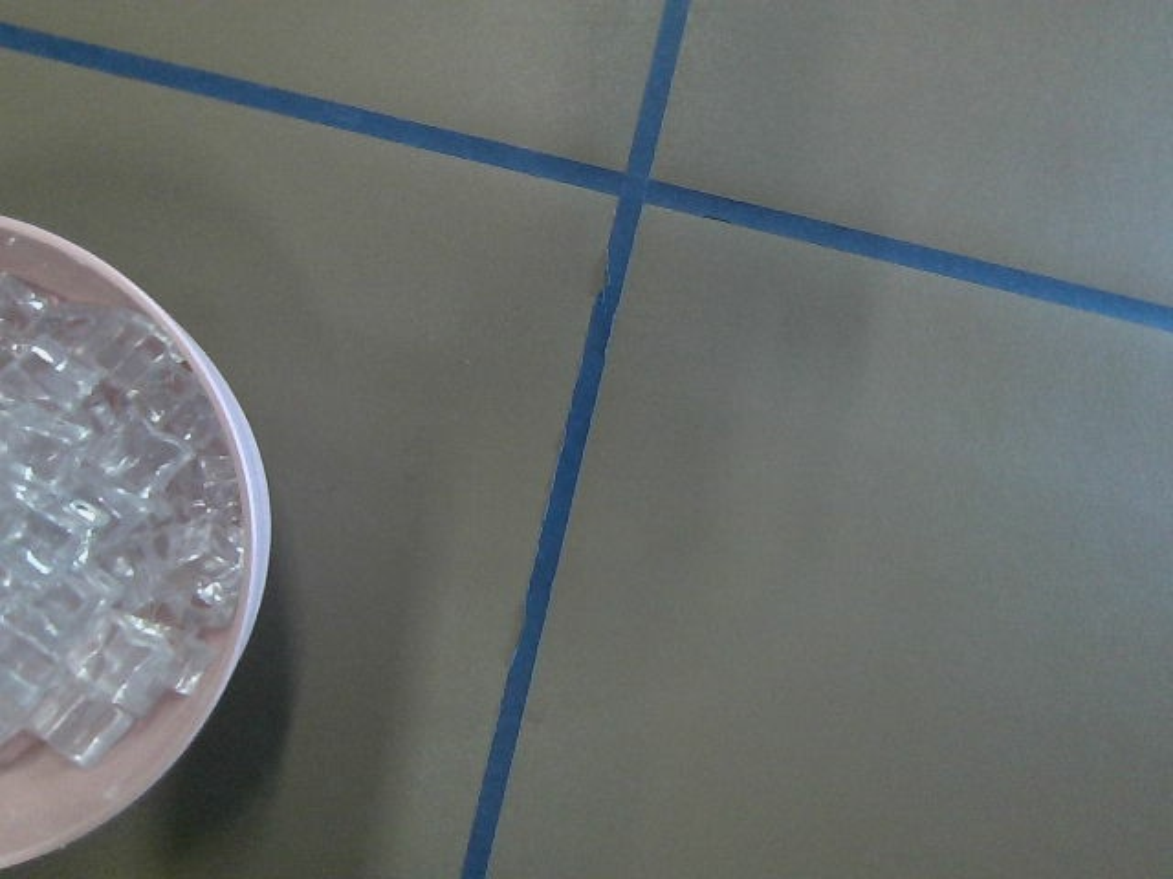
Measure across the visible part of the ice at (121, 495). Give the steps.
Actual size ~ 14.9 cm
Endpoints: (121, 310), (121, 735)
Size in the image = 735 - 310 = 425 px
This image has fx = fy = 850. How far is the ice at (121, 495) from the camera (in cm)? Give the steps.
Distance from the camera = focal length * actual size / size in the image = 850 * 14.9 / 425 = 29.8 cm
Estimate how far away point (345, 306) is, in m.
0.35
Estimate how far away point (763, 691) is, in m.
0.36
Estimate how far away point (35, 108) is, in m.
0.34
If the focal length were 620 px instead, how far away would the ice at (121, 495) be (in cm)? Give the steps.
Distance from the camera = focal length * actual size / size in the image = 620 * 14.9 / 425 = 21.7 cm
